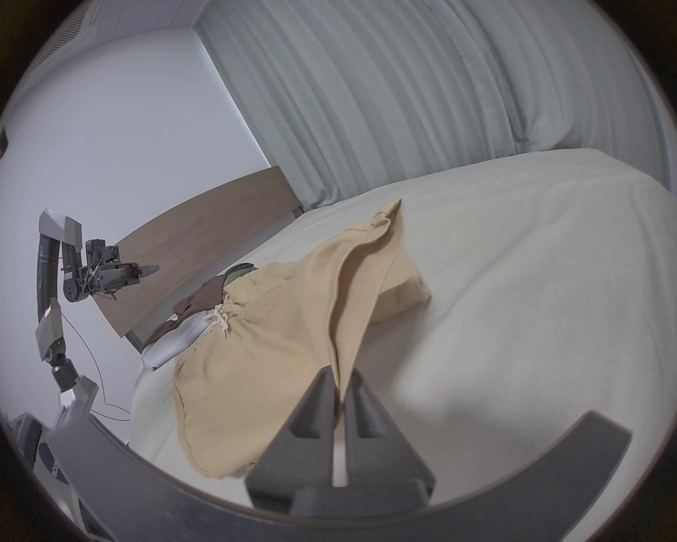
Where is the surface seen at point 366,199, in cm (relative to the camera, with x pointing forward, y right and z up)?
(88.5, 14.0, 36.9)

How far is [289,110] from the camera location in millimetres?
995

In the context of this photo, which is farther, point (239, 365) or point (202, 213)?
point (202, 213)

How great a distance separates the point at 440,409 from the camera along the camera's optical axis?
0.305ft

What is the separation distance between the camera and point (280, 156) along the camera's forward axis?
121.0 cm

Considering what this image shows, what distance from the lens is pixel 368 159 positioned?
1002mm

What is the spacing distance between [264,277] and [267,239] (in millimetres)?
929

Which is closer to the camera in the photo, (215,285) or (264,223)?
(215,285)

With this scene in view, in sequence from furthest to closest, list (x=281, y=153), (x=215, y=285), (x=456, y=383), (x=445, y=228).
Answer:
1. (x=281, y=153)
2. (x=215, y=285)
3. (x=445, y=228)
4. (x=456, y=383)

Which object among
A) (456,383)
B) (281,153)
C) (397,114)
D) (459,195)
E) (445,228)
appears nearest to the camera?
(456,383)

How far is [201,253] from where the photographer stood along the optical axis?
894mm

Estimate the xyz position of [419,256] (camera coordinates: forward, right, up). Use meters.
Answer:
(0.261, 0.121, 0.024)

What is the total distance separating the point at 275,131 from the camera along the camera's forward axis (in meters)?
1.102

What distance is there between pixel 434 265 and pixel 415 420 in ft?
0.606

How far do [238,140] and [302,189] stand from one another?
0.656m

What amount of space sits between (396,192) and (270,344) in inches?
30.13

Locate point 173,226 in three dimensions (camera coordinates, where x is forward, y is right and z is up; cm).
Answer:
(78.5, -91.8, 25.2)

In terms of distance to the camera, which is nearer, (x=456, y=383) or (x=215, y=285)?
(x=456, y=383)

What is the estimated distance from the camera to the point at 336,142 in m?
1.031

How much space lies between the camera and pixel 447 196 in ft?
1.420

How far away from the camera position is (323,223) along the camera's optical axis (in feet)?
2.634

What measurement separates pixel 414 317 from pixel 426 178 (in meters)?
0.849

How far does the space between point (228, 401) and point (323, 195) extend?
1.349 metres
